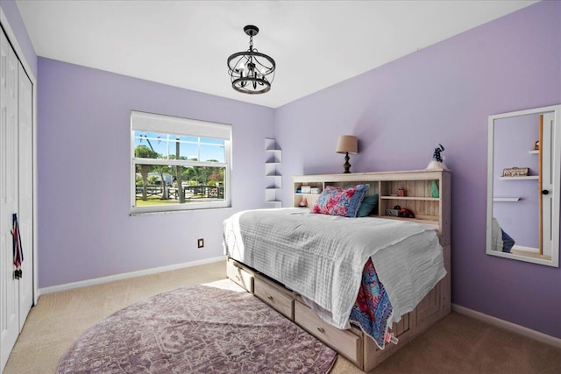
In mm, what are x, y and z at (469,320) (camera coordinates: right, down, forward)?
(1589, 1121, 2301)

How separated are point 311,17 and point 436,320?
8.71ft

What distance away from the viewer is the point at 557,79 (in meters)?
1.91

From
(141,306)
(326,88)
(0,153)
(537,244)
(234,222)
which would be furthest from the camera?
(326,88)

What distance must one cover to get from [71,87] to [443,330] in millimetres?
4239

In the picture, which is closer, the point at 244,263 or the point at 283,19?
the point at 283,19

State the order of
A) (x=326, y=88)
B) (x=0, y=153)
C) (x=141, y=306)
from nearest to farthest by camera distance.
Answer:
(x=0, y=153), (x=141, y=306), (x=326, y=88)

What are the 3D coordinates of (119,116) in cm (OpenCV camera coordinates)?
(-191, -84, 325)

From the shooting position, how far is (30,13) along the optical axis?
2.12m

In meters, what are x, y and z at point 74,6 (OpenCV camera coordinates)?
(-1.54, -1.35, 2.04)

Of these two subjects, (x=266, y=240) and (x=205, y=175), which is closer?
(x=266, y=240)

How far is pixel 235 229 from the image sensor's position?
294 centimetres

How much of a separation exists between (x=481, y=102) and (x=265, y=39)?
193 cm

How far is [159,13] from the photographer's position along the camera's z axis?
2119 millimetres

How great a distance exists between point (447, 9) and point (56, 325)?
3.96 m

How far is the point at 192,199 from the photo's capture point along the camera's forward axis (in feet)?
13.0

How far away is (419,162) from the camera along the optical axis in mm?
2697

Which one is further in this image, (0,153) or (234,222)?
(234,222)

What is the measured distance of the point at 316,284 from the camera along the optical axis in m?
1.89

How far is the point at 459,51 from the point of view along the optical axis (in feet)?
7.88

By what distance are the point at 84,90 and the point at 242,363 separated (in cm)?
319

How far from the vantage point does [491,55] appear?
2.22 meters

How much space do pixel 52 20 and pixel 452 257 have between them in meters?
3.95
